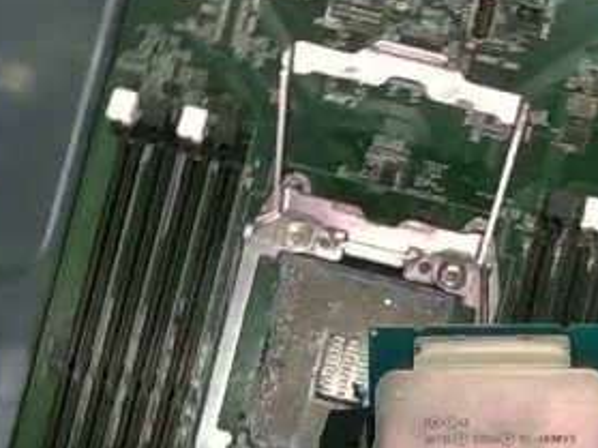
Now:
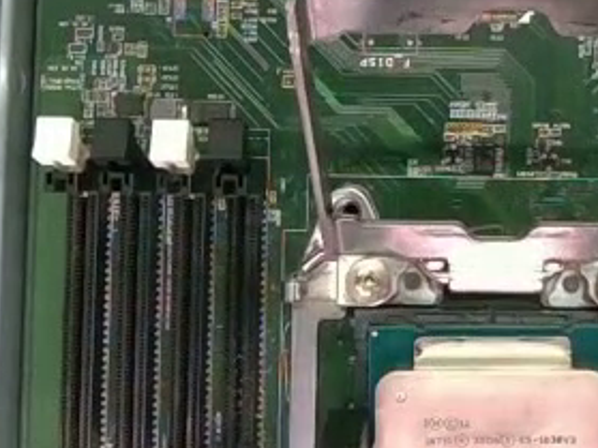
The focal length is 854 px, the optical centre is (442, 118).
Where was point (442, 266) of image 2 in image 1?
[344, 236]
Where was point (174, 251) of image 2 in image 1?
[179, 189]
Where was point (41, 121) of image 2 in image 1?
[117, 91]
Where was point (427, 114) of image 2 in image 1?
[358, 139]
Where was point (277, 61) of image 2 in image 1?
[271, 82]
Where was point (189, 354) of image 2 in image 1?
[173, 256]
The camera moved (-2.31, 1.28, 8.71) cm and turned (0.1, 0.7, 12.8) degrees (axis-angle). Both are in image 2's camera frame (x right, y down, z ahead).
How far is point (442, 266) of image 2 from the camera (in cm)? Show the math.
Match in image 1: (344, 236)
Lens distortion: small
Corrected for the turn = (344, 236) rotated by (-0.1, -0.7, -12.8) degrees = (362, 258)
Parallax in x = 362 - 442 = -80 px
Pixels from centre = 362 - 442 = -80 px
Depth = (focal length × move right - pixels from centre × move ahead) / parallax = (854 × (-2.31) - (-80) × 8.71) / (-80) = (-1972.74 - (-696.8)) / (-80) = -1275.94 / (-80) = 15.9 cm
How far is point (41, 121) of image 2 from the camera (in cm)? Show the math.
Match in image 1: (117, 91)
Lens distortion: small
Corrected for the turn = (117, 91) rotated by (-0.1, -0.7, -12.8) degrees = (107, 167)
Parallax in x = 107 - 41 = 66 px
Pixels from centre = 107 - 442 = -335 px
Depth = (focal length × move right - pixels from centre × move ahead) / parallax = (854 × (-2.31) - (-335) × 8.71) / 66 = (-1972.74 - (-2917.85)) / 66 = 945.11 / 66 = 14.3 cm
